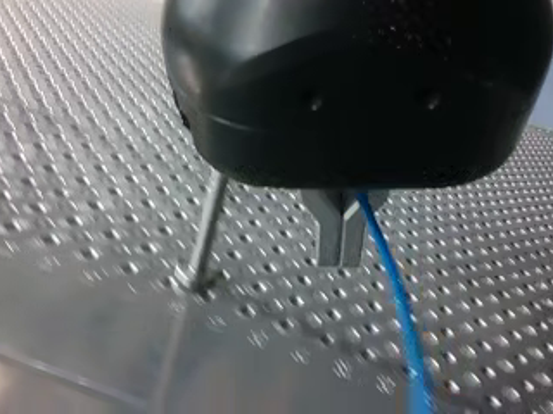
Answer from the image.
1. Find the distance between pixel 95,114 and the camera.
39.3 cm from the camera.
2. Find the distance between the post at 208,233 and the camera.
23.9 cm from the camera.
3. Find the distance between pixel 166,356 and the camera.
20.8 cm from the camera.
